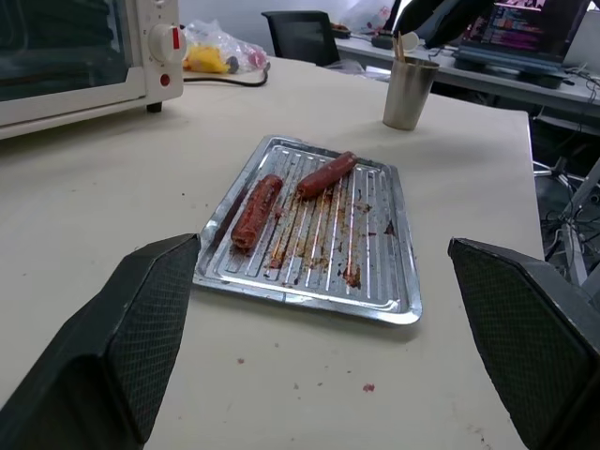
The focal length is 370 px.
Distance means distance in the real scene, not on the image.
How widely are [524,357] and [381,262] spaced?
0.184 meters

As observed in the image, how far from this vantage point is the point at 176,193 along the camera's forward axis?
28.8 cm

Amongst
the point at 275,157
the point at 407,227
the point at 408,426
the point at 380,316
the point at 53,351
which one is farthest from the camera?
the point at 275,157

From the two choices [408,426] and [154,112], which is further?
[154,112]

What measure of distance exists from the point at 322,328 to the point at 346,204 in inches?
5.81

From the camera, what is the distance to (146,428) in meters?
0.069

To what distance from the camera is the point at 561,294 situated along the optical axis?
6.6cm

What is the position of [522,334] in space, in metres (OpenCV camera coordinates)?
(0.044, 0.021, 0.071)

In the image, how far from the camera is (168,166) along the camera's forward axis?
0.328 meters

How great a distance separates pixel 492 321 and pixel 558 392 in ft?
0.070

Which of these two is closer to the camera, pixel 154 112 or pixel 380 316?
pixel 380 316

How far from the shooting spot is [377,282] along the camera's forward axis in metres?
0.235

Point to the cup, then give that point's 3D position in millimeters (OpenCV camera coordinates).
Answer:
[409, 91], at (153, -189, 506)

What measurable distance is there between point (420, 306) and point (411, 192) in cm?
16.4

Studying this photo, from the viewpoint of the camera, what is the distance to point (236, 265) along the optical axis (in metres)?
0.233

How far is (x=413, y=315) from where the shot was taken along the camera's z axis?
0.671ft

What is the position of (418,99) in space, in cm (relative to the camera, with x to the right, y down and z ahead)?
(16.8, -18.0, 51.4)

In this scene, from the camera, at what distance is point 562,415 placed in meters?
0.061
